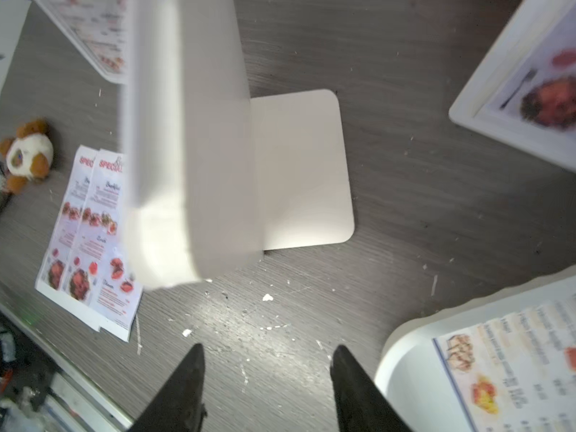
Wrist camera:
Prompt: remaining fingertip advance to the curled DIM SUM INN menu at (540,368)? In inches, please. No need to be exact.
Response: Around 2 inches to go.

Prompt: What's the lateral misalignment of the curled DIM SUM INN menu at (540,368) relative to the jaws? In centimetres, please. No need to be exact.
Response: That's 19 centimetres to the right.

